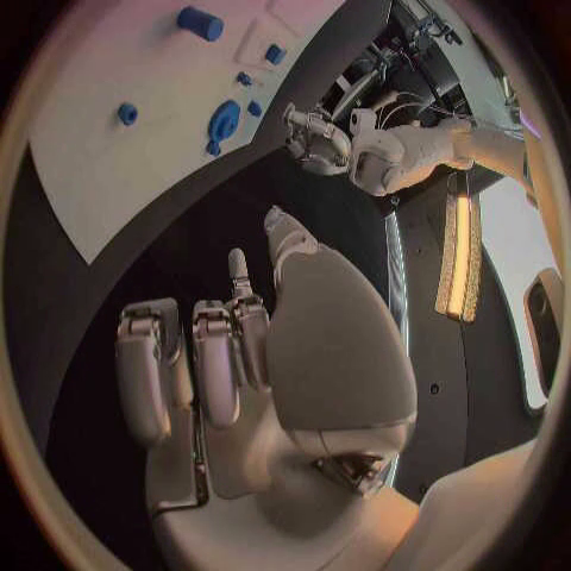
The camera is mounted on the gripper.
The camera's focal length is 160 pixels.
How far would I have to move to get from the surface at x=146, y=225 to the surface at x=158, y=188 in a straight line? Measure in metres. 0.070
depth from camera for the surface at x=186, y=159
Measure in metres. 0.194
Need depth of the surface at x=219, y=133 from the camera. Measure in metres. 0.198
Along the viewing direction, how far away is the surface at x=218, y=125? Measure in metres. 0.183
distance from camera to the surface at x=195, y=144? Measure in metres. 0.187
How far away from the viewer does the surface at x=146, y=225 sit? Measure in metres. 0.213
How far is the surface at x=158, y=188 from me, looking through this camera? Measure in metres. 0.179
